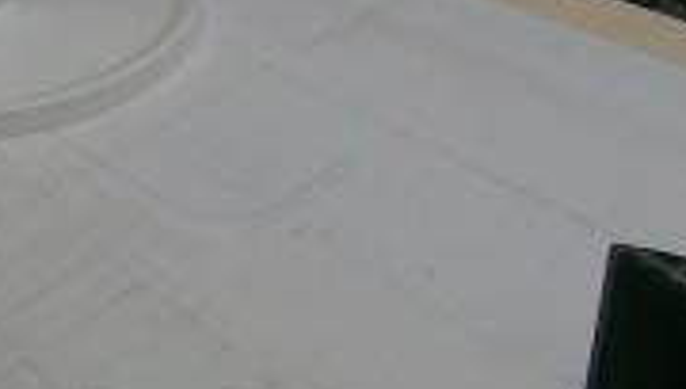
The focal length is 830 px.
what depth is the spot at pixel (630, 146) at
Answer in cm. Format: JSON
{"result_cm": 35.4}
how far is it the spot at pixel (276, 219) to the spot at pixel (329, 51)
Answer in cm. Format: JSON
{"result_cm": 12.4}
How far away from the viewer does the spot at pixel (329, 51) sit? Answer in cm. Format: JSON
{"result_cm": 39.7}
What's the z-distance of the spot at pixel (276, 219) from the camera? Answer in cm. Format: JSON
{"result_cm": 29.9}
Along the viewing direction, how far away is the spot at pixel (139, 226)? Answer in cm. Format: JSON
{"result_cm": 28.7}
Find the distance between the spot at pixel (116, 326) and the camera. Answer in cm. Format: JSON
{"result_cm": 25.0}
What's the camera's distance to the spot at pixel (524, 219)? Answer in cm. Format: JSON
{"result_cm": 31.2}
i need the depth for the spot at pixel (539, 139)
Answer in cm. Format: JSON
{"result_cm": 35.4}
